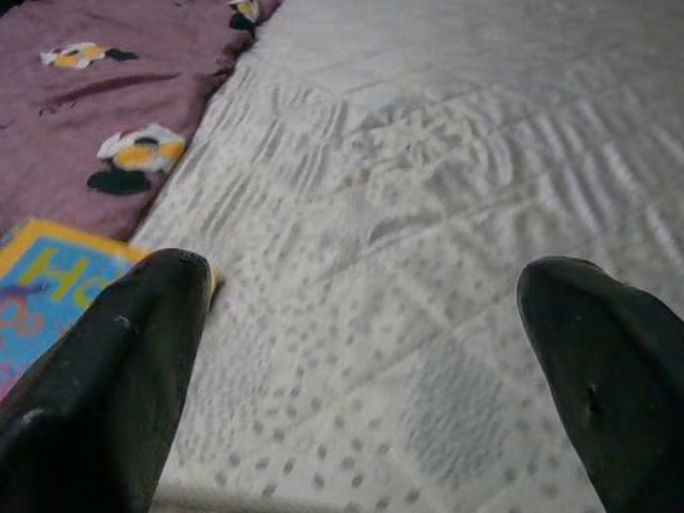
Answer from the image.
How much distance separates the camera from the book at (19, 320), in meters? 0.332 m
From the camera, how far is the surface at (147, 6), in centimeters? 87.2 cm
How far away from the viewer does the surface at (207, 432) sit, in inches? 12.0 in
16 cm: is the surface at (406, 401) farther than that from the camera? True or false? true
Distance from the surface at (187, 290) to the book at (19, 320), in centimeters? 31.2 cm
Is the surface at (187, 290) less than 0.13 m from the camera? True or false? true
